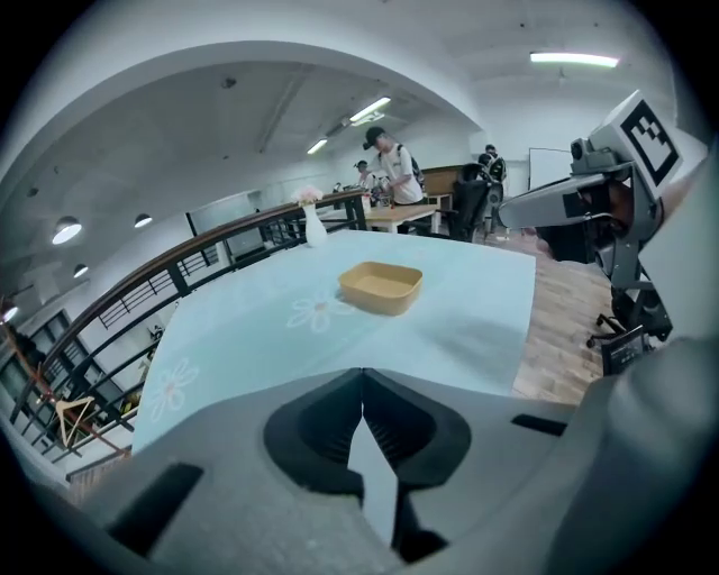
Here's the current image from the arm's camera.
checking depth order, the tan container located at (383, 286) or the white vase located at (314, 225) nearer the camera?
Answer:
tan container
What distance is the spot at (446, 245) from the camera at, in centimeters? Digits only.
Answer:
54.1
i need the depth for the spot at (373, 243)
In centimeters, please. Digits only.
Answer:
68.5
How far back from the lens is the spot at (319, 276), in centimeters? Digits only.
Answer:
48.9
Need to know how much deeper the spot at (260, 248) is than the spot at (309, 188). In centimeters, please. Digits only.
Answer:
447.2
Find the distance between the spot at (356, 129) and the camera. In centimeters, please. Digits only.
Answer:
407.9
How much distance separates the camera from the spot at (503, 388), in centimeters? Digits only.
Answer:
14.2
